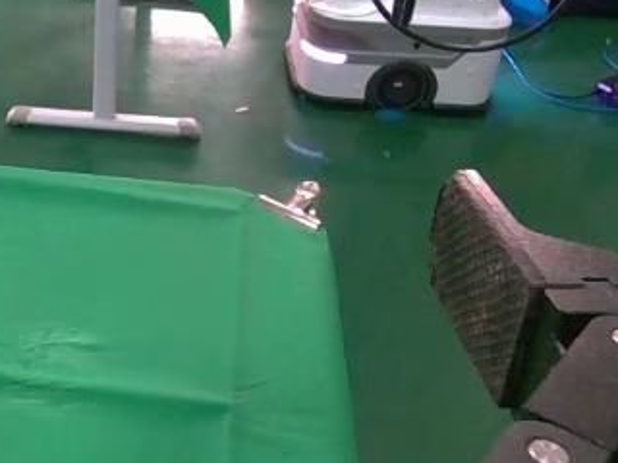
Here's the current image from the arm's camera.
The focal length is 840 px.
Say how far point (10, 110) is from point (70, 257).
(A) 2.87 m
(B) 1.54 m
B
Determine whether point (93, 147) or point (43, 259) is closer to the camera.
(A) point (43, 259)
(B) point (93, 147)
A
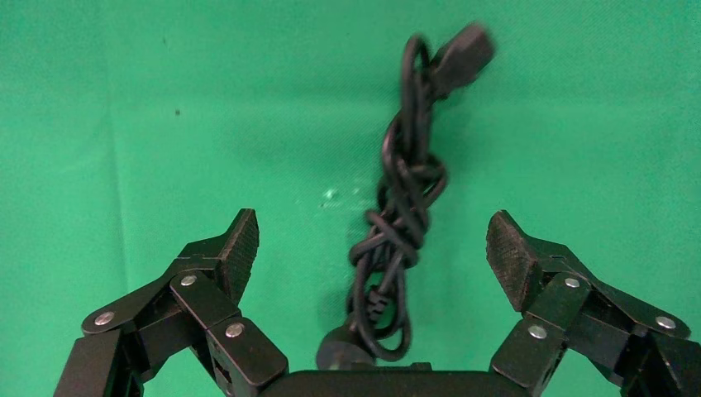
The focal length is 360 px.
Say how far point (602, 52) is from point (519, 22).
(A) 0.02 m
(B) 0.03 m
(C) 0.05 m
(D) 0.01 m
C
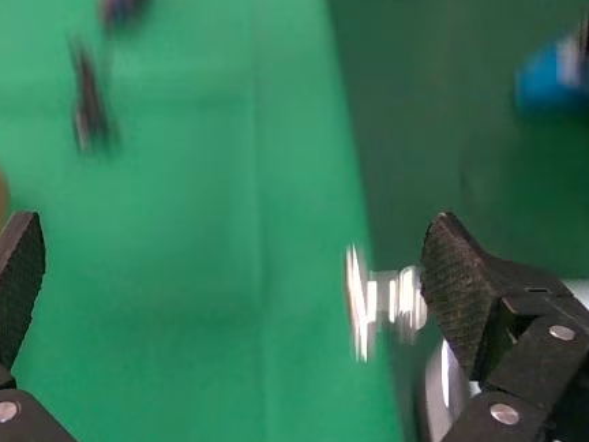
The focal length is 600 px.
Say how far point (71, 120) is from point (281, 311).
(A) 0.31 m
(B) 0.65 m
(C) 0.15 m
A
